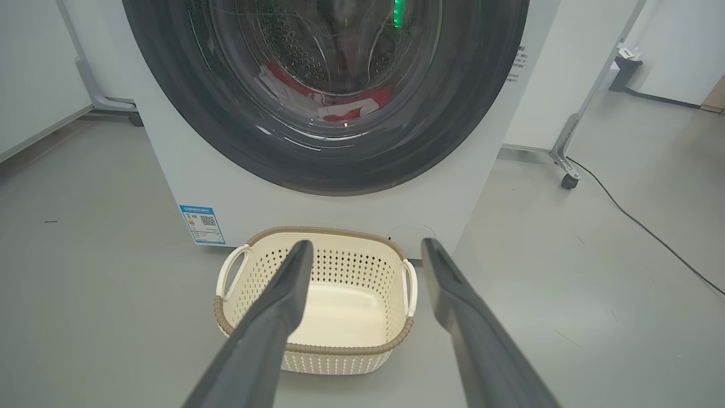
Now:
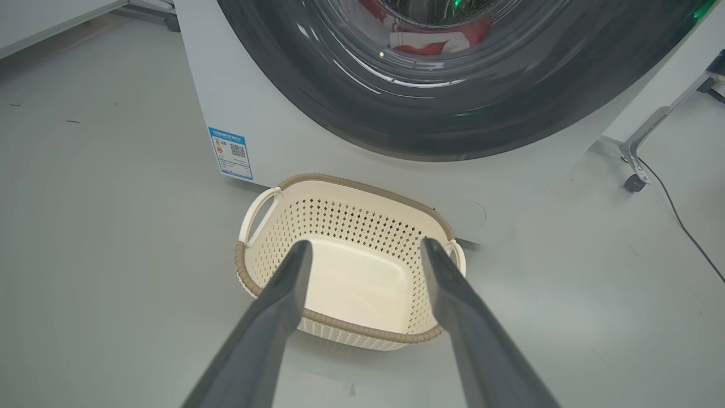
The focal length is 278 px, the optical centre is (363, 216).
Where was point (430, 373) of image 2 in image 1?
[416, 387]
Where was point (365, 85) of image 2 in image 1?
[303, 147]
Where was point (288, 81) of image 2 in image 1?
[241, 155]
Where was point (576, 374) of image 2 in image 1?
[555, 362]
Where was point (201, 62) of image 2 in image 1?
[167, 151]
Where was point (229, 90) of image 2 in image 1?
[193, 170]
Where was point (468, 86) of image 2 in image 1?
[382, 134]
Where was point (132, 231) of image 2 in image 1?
[116, 309]
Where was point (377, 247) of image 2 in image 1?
[347, 281]
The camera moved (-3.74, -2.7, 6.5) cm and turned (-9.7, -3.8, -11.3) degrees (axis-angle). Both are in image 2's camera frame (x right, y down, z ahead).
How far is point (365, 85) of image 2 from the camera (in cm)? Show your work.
Same point in image 1: (303, 147)
Lens distortion: small
Without the rotation = (303, 147) rotated by (9.7, 3.8, 11.3) degrees = (339, 86)
Disparity in x = 339 - 365 = -26 px
Pixels from centre = 339 - 363 = -24 px
Depth = (focal length * move right - pixels from centre * move ahead) / disparity = (278 * (-3.74) - (-24) * 6.5) / (-26) = (-1039.72 - (-156)) / (-26) = -883.72 / (-26) = 34.0 cm
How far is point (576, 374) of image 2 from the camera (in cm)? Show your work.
Same point in image 1: (555, 362)
Lens distortion: too large to triangulate
Depth by eye: about 53.2 cm
